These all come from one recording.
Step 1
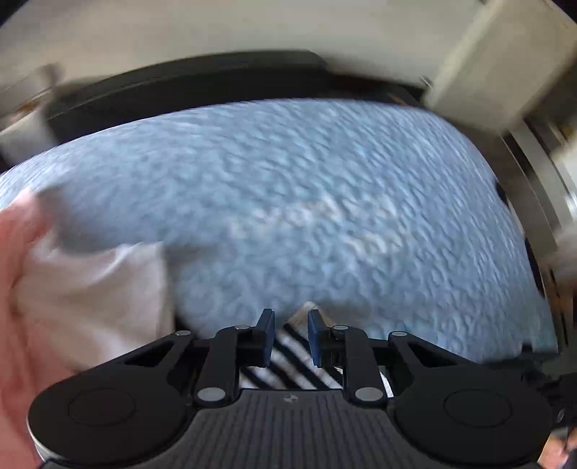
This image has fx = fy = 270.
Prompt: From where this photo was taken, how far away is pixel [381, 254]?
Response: Roughly 21.4 cm.

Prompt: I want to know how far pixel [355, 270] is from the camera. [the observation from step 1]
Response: I'd estimate 20.6 cm.

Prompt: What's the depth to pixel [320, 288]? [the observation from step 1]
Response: Somewhere near 19.7 cm.

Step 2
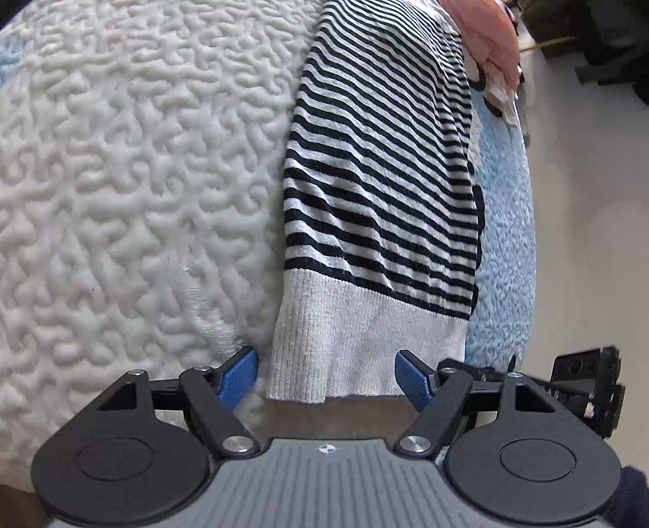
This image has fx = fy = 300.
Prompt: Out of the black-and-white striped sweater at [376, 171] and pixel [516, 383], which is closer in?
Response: Pixel [516, 383], by the look of it.

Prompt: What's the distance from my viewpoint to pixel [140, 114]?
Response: Depth: 11.0 cm.

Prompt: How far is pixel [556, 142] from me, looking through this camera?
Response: Pixel [556, 142] sits about 91.1 cm away.

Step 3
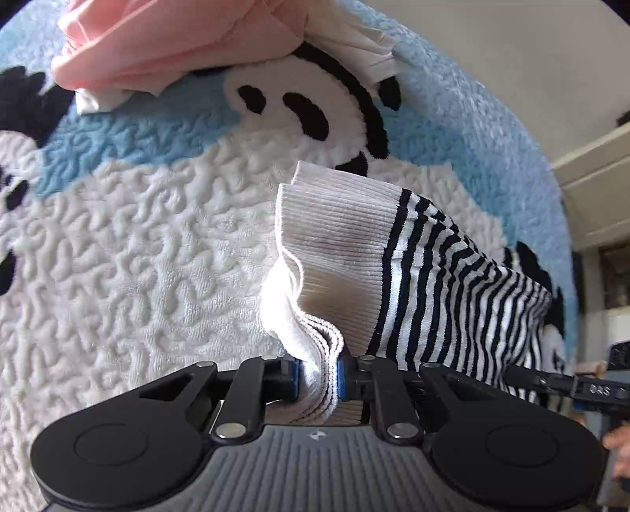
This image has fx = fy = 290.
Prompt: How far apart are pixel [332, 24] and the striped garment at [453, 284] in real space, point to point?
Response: That's roughly 24.8 cm.

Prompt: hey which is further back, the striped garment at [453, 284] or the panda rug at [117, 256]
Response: I'd go with the striped garment.

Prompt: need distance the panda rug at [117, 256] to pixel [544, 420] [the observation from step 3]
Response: Roughly 18.7 cm.

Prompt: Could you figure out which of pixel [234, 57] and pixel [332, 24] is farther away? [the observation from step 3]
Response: Pixel [332, 24] is the more distant one.

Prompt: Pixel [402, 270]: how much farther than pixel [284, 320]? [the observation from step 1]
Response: Depth difference is 2.9 cm.

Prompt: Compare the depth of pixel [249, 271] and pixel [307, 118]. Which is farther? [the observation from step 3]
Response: Pixel [307, 118] is deeper.

